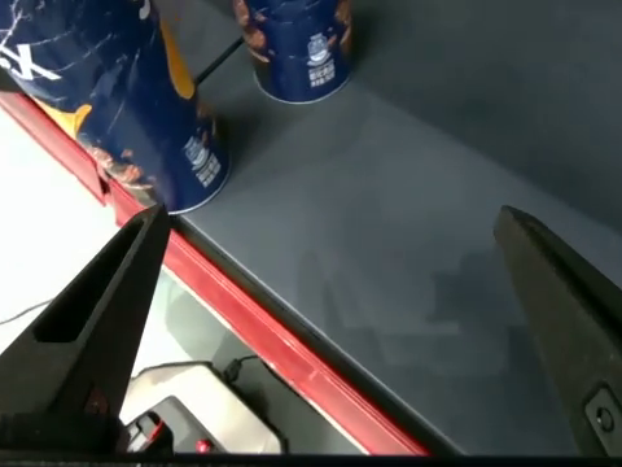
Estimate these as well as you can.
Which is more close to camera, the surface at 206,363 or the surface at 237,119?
the surface at 237,119
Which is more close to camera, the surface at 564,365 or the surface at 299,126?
the surface at 564,365
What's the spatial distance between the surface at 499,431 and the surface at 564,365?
0.114 m
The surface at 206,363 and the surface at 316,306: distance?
0.778 m
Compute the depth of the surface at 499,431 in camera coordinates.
0.188 m
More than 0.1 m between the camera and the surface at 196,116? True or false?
true
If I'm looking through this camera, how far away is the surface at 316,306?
0.216 m
